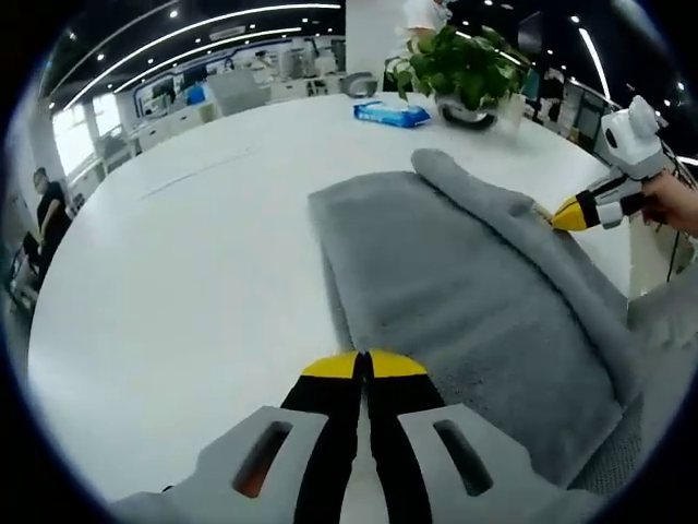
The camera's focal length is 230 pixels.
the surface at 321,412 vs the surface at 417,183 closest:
the surface at 321,412
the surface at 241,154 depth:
0.359m
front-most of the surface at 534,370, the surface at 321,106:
the surface at 534,370
